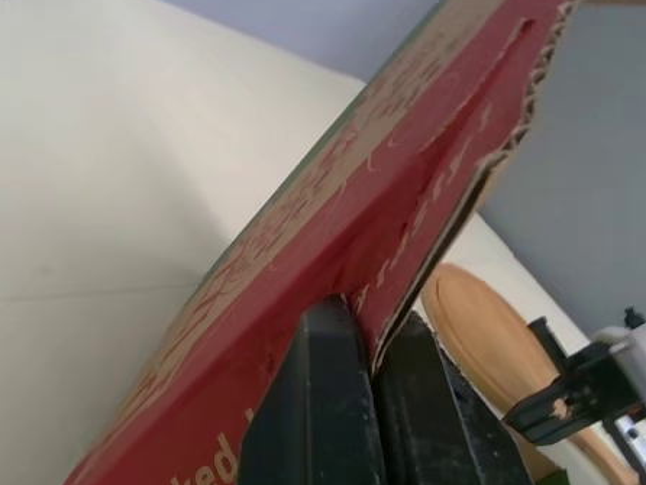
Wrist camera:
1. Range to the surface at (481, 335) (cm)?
54.3cm
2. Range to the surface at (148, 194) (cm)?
37.9cm
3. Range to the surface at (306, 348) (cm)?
7.0cm
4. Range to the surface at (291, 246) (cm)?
12.7cm
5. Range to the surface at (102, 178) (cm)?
35.9cm
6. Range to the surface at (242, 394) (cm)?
10.9cm
